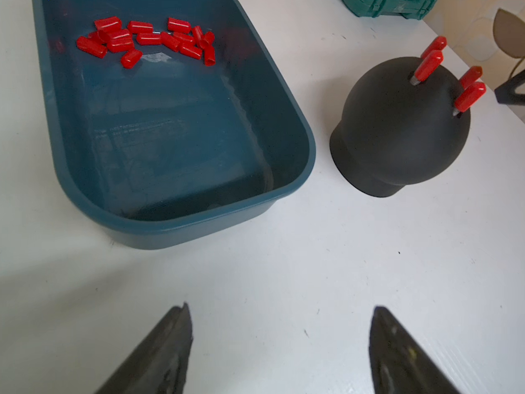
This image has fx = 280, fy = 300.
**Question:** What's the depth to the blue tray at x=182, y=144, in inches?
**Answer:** 9.8 in

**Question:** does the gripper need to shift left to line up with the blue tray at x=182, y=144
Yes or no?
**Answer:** Yes

